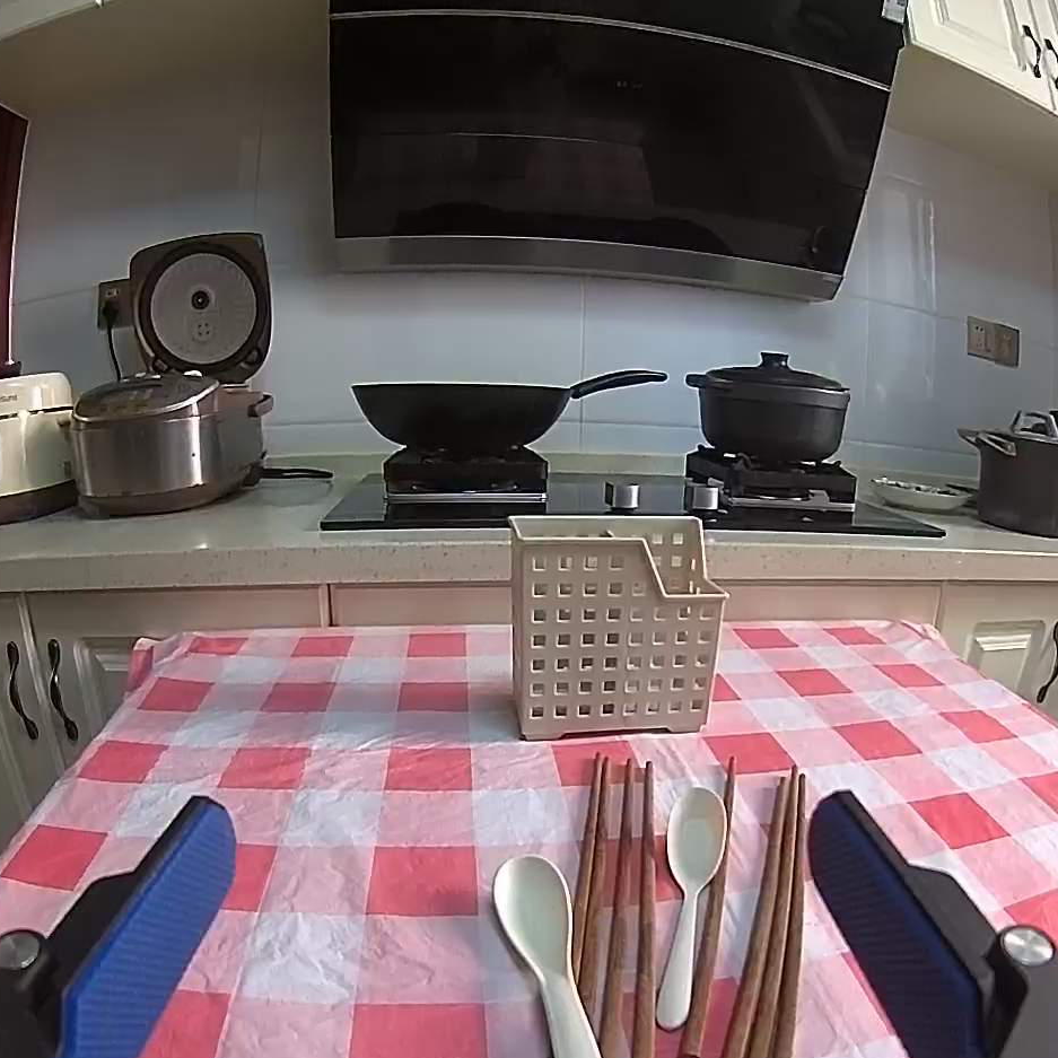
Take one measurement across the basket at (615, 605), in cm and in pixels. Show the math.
Actual size ≈ 14.5 cm
Edge pixels: (513, 628), (719, 624)
Apparent size = √((719 - 513)² + (628 - 624)²) = 206 px
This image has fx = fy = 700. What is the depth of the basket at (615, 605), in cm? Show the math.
Distance = focal length × actual size / apparent size = 700 × 14.5 / 206 = 49.3 cm
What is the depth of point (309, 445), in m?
1.21
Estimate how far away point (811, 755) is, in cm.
46.9
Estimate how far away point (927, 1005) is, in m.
0.07
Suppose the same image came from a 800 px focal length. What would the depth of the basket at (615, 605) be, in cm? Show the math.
Distance = focal length × actual size / apparent size = 800 × 14.5 / 206 = 56.3 cm
